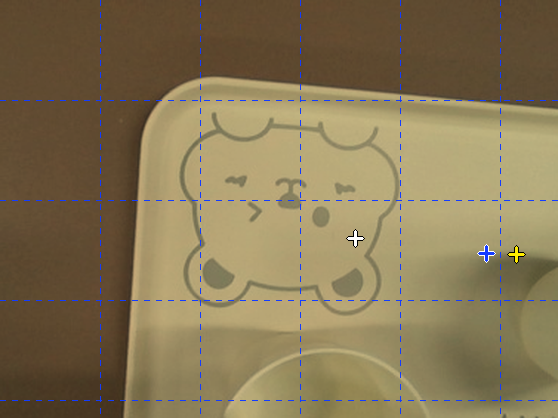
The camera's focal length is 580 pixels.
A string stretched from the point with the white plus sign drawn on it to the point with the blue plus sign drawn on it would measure 6.5 cm.
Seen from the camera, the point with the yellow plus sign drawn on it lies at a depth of 28.8 cm.
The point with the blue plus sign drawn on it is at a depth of 28.5 cm.
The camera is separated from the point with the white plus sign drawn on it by 27.6 cm.
